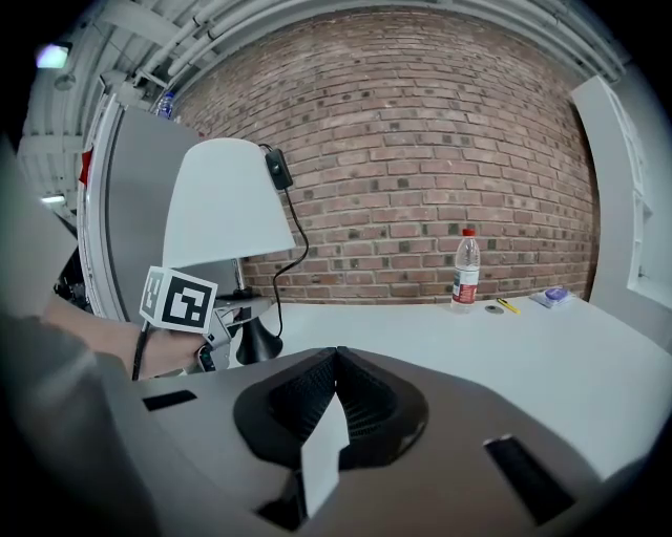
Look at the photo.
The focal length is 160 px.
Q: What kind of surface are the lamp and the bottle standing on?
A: A plain white tabletop.
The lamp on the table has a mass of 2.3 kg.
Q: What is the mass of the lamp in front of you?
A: 2.3 kg
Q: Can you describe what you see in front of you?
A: A white table stands against a brick wall, with a lamp on the left and a few small items, including a bottle, toward the right. A person's arm reaches in from the left beside a cube with a black-and-white marker pattern. Your gripper is at the bottom of the view, and there are pipes along the ceiling.
Q: Along the viewing direction, how far away is the brick wall at pixel (420, 157) (cm)? Format: JSON
A: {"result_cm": 46.5}
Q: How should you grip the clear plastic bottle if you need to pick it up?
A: Gently around its body, keeping it upright.
